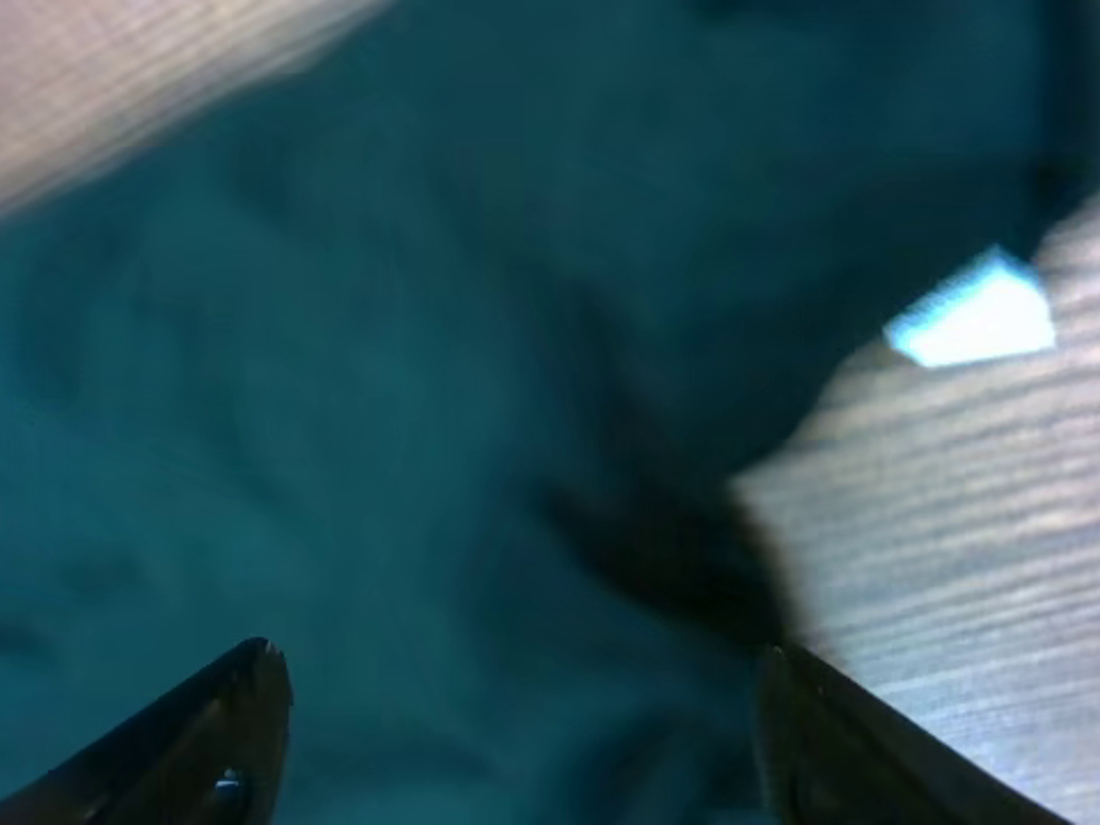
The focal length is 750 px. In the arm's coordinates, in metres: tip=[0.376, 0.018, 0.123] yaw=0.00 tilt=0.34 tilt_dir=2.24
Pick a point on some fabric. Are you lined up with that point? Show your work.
Fabric: pixel (333, 393)
Where the gripper would land: (615, 456)
Error right in the picture ≈ -0.093 m
Error up in the picture ≈ 0.015 m
Picture right, in the arm's axes = (cos(yaw), sin(yaw)) = (cos(0.00), sin(0.00)) = (1.000, 0.000)
Picture up, in the arm's axes = (-sin(yaw), cos(yaw)) = (0.000, 1.000)
Move = error right × picture right + error up × picture up = -0.093 × (1.000, 0.000) + 0.015 × (0.000, 1.000) = (-0.093, 0.015) m
Target = tip + move = (0.376, 0.018) + (-0.093, 0.015) = (0.283, 0.033) m
Length of the move = √((-0.093)² + 0.015²) = 0.094 m
Lined up (within 0.02 m)? 0.094 ≥ 0.02, so no
